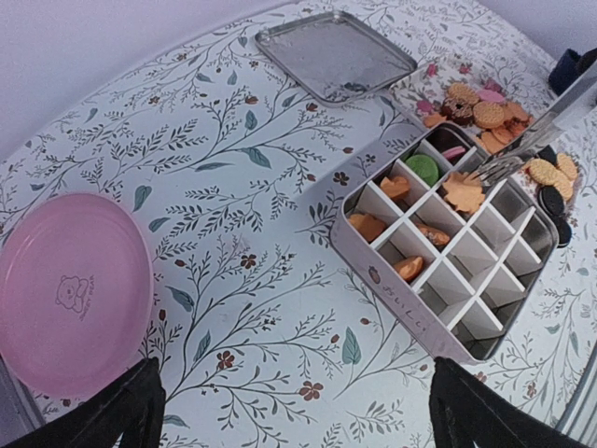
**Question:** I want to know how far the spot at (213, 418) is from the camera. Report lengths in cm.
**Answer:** Estimated at 22.3 centimetres.

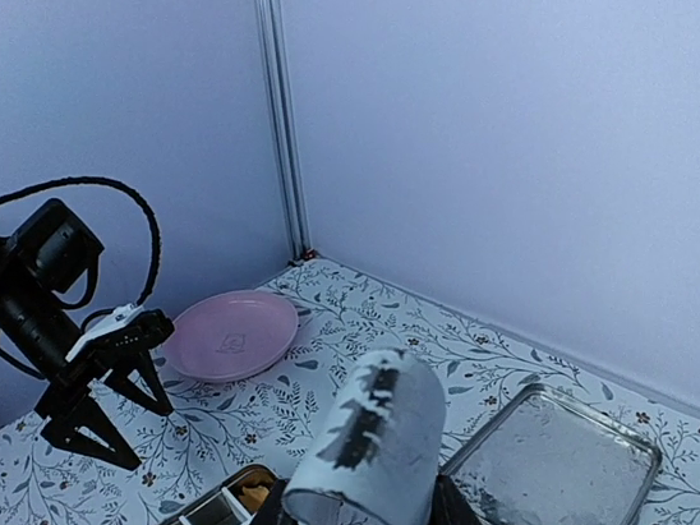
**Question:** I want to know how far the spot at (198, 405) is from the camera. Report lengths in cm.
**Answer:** Estimated at 49.8 centimetres.

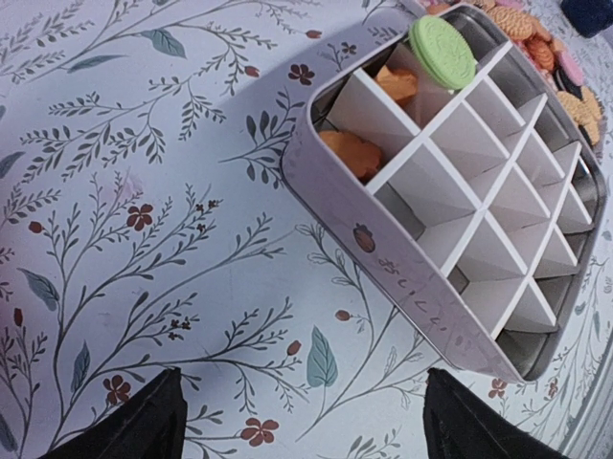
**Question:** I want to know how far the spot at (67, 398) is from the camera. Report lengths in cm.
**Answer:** Estimated at 12.3 centimetres.

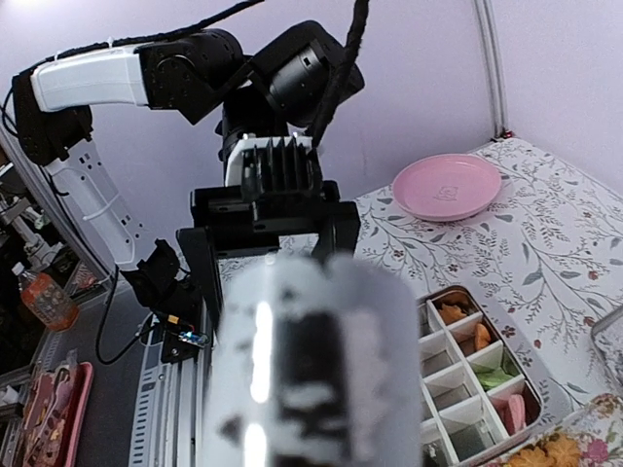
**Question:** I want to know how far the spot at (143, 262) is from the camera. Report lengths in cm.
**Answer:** Estimated at 43.1 centimetres.

